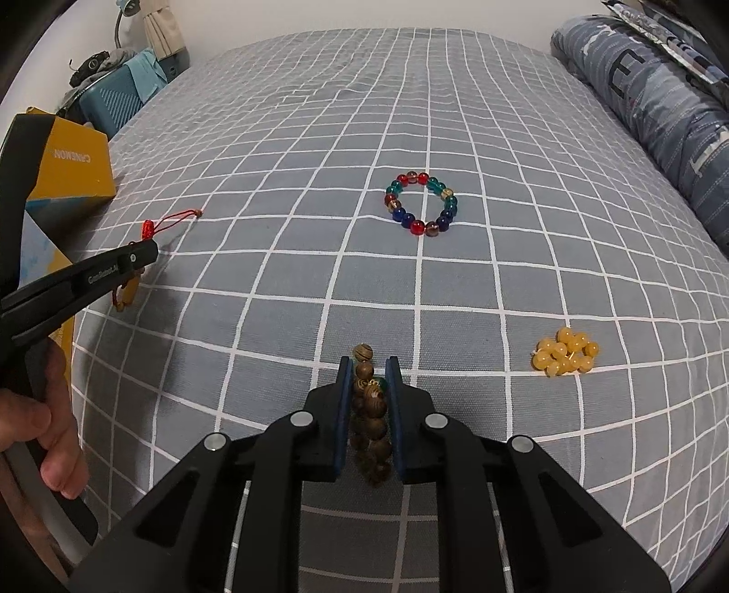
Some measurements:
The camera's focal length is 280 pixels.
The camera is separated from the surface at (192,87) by 22 inches.
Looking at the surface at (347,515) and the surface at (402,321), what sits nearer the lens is the surface at (347,515).
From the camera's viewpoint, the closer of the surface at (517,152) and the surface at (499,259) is the surface at (499,259).
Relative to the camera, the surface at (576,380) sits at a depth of 5 inches.
